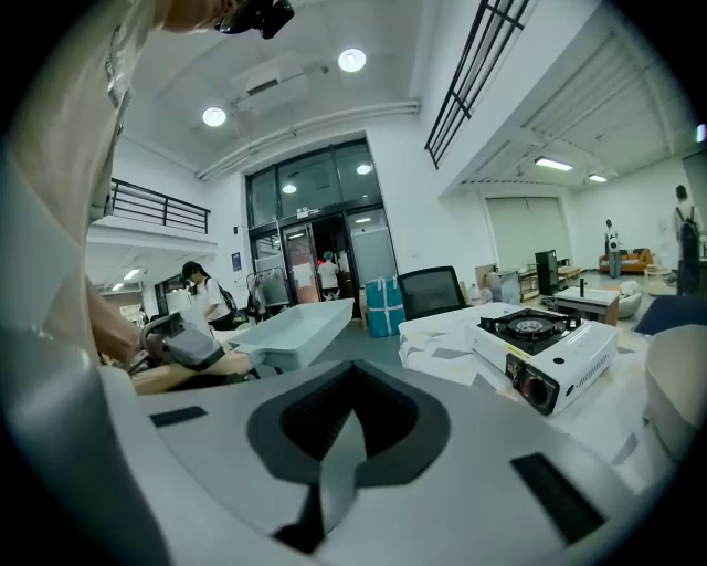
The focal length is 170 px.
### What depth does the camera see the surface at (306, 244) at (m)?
Roughly 3.848 m.

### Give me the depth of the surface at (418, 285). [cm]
Roughly 126.7 cm.

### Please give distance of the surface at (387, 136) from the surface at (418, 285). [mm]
Roughly 4034 mm.

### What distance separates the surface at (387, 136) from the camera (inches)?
Roughly 127.9 in.

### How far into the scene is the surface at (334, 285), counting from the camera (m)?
Roughly 3.803 m.

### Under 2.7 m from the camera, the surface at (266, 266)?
No.

